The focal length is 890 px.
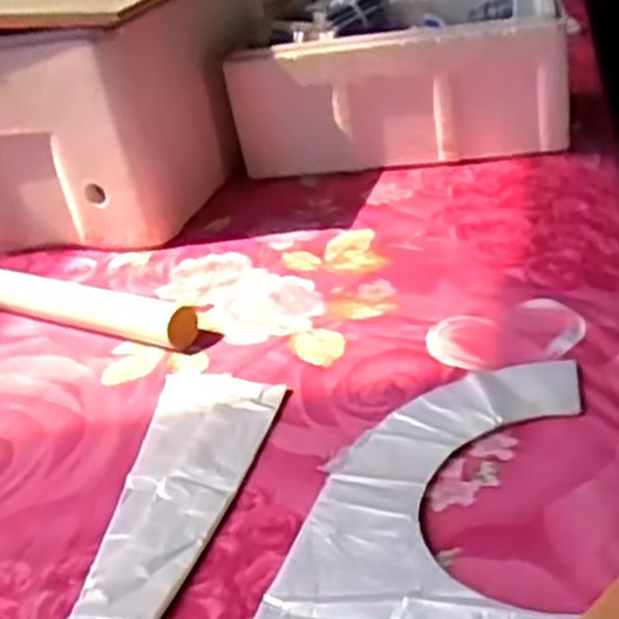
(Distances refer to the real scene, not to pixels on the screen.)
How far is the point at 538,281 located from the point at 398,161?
0.334 metres

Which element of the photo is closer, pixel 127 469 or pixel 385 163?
pixel 127 469

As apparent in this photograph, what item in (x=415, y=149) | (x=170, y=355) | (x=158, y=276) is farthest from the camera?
(x=415, y=149)

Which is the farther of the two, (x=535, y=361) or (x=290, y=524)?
(x=535, y=361)

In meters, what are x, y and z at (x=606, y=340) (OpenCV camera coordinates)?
(0.231, 0.024, 0.678)

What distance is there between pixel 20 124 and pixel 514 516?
0.647 metres

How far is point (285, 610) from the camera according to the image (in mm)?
496

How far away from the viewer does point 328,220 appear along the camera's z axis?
3.156ft

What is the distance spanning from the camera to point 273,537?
1.835ft

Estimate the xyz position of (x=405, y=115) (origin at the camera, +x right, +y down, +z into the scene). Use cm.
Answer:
(10.8, -21.8, 101.3)

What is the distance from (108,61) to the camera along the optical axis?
0.861 metres

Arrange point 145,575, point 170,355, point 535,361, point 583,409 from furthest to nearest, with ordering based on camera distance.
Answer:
point 170,355 > point 535,361 > point 583,409 > point 145,575

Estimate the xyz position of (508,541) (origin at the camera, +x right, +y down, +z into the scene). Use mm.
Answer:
(118, 138, 518)

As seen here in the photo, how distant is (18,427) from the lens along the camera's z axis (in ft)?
2.346

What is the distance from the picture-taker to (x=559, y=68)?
951mm

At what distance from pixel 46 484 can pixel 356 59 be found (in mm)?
575

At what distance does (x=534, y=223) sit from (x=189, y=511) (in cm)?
47.1

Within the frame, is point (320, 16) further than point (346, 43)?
Yes

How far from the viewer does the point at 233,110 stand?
3.455 ft

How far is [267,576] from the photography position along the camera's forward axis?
0.533 metres

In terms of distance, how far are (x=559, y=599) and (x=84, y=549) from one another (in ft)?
1.000

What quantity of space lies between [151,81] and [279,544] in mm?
529

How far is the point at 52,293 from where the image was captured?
0.835 meters
